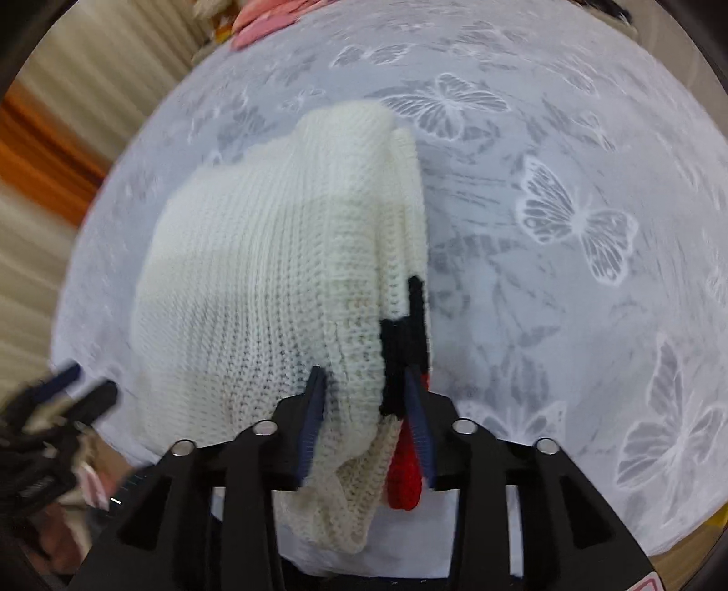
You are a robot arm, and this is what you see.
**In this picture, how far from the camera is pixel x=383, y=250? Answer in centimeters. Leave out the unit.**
12.6

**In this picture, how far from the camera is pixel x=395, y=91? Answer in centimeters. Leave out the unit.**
25.1

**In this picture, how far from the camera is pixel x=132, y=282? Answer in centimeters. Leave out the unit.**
27.6

